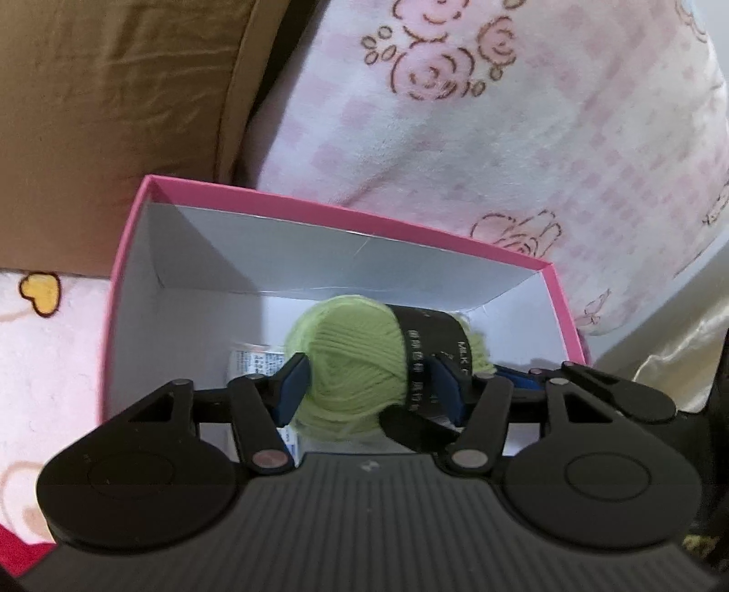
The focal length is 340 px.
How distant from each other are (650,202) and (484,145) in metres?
0.21

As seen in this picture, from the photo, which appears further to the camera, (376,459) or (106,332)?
(106,332)

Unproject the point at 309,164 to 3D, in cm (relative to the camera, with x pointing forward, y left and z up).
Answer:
(17.5, 3.2, 6.7)

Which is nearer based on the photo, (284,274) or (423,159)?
(423,159)

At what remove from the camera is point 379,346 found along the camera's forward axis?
0.16 m

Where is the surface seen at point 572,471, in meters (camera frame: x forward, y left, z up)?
(0.051, -0.040, -0.036)

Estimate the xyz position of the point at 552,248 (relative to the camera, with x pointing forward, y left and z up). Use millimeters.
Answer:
(267, -161, 34)

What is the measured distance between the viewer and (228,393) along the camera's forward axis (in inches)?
3.53

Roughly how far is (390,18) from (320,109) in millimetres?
59

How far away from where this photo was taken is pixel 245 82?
0.435ft

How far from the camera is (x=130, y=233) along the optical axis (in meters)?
0.11

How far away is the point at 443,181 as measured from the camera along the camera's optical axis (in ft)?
0.63

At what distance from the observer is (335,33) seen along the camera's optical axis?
0.430ft

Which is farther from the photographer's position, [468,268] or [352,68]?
[468,268]

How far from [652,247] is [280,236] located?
1.277 feet

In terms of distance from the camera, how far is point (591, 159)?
0.624ft

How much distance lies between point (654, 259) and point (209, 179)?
0.46m

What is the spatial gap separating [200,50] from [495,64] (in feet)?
0.43

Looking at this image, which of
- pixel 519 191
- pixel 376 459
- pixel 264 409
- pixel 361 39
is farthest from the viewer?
pixel 519 191

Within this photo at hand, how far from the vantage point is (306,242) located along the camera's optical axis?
0.609ft

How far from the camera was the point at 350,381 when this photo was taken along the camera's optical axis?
151 mm

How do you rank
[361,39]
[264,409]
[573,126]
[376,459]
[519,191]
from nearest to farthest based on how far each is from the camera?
1. [376,459]
2. [264,409]
3. [361,39]
4. [573,126]
5. [519,191]

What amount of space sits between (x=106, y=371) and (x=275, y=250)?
0.388 ft
